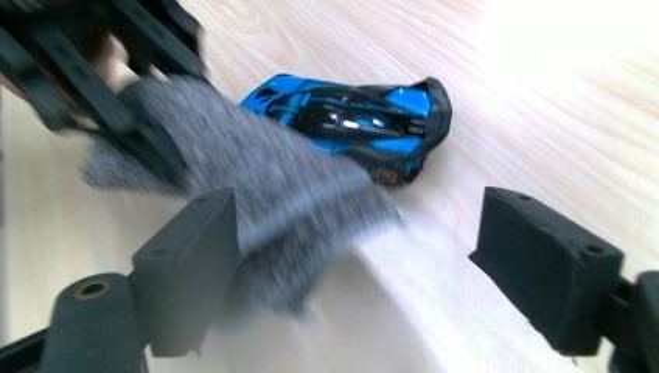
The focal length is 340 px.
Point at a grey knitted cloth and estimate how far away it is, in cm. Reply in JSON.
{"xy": [243, 148], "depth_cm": 15.5}
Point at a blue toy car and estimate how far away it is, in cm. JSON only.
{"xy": [381, 125], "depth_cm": 20.7}
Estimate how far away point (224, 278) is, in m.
0.09
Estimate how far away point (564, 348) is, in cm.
6.7
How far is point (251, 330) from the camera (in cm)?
18.0
